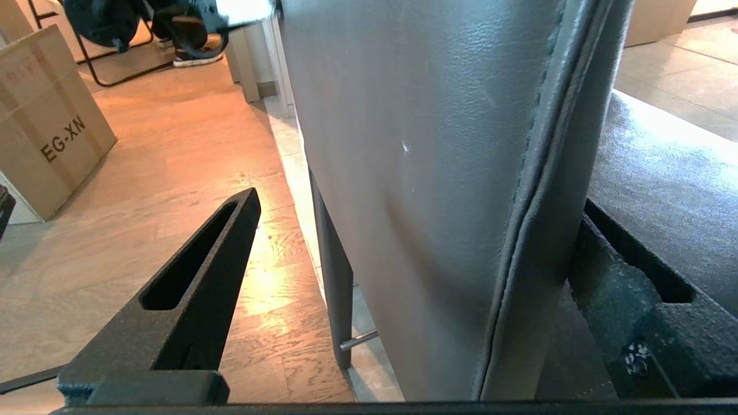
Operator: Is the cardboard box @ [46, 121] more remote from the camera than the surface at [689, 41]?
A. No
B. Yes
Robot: A
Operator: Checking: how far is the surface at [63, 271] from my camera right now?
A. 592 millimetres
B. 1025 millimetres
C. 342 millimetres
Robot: B
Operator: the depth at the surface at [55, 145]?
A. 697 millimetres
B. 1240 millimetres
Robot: B
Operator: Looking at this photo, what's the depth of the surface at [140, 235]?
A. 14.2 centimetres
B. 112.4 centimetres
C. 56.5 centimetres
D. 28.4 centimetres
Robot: B
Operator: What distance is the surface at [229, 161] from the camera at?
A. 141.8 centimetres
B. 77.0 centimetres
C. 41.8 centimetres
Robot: A
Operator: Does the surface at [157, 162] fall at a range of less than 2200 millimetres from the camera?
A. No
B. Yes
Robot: B
